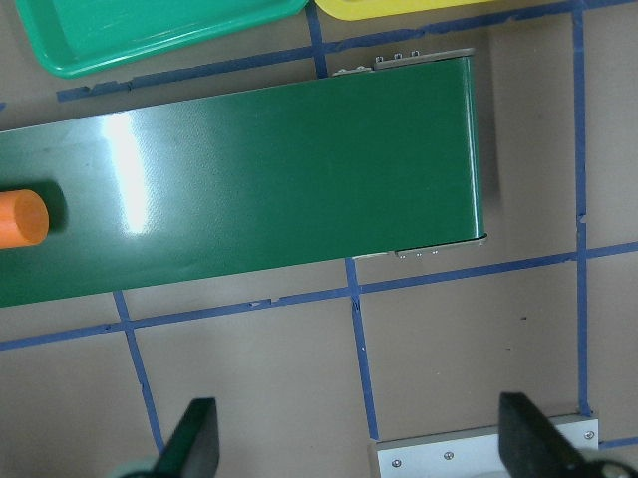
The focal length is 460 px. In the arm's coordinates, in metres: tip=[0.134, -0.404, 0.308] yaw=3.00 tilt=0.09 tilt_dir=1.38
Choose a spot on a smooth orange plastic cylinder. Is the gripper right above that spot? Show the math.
Smooth orange plastic cylinder: pixel (23, 209)
Where the gripper would land: (336, 250)
Offset right in the picture ≈ -0.249 m
Offset up in the picture ≈ 0.043 m
Picture right, in the arm's axes = (cos(yaw), sin(yaw)) = (cos(3.00), sin(3.00)) = (-0.990, 0.141)
Picture up, in the arm's axes = (-sin(yaw), cos(yaw)) = (-0.141, -0.990)
Move = offset right * picture right + offset up * picture up = -0.249 * (-0.990, 0.141) + 0.043 * (-0.141, -0.990) = (0.240, -0.078) m
Target = tip + move = (0.134, -0.404) + (0.240, -0.078) = (0.374, -0.482) m
Length of the move = sqrt(0.240^2 + (-0.078)^2) = 0.252 m
Lined up (within 0.02 m)? 0.252 >= 0.02, so no
